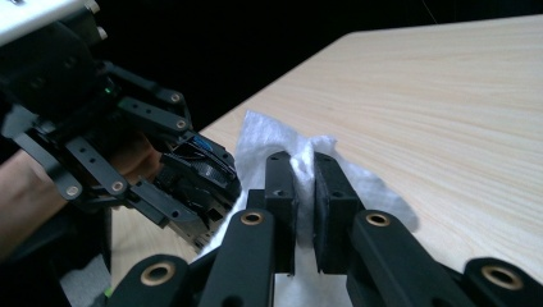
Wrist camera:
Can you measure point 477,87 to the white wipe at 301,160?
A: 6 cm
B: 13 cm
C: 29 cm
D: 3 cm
C
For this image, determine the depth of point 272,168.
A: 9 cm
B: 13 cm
A
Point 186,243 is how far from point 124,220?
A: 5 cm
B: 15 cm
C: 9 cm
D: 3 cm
B
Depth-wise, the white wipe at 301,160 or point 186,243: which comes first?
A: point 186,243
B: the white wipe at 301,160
B
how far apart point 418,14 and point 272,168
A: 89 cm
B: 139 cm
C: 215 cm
B
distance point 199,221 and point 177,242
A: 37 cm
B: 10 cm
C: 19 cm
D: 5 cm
C
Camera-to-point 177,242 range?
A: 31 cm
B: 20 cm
A
